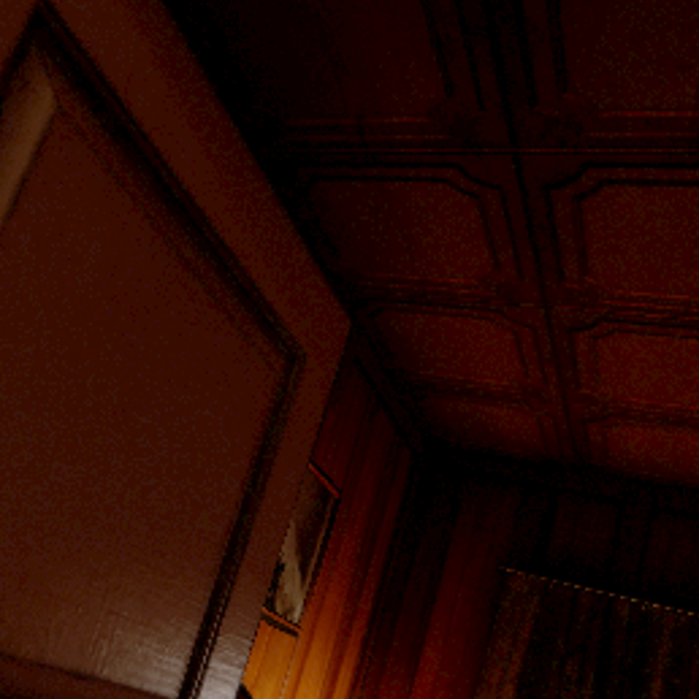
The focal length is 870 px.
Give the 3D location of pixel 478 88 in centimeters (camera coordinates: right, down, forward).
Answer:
(29, -63, 226)

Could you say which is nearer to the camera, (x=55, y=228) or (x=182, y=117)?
(x=55, y=228)

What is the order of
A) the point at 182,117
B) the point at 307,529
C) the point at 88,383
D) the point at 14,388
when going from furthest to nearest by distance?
the point at 307,529
the point at 182,117
the point at 88,383
the point at 14,388

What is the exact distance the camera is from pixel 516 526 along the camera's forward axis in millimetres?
4529

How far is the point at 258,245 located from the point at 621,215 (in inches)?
60.5

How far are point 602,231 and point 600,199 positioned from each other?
0.52 feet

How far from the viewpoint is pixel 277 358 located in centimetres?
148

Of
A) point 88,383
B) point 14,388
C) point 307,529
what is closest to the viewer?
point 14,388

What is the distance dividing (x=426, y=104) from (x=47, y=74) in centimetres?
159

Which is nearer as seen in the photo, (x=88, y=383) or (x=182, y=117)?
(x=88, y=383)

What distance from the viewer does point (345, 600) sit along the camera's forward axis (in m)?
3.97

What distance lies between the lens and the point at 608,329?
3194mm

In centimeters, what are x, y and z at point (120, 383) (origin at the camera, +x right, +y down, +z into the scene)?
(-29, 4, 105)

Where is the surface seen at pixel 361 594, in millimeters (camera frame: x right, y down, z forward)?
(32, 1187, 4167)

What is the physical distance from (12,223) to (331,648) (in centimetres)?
340

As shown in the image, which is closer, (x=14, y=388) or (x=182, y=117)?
(x=14, y=388)

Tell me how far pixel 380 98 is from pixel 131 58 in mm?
1450

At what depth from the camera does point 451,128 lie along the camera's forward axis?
2.42 meters

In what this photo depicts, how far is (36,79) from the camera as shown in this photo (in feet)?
2.87

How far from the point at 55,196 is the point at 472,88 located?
1561mm

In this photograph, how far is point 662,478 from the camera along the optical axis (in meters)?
4.36

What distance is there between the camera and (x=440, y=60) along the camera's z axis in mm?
2206

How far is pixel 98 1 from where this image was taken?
936 mm
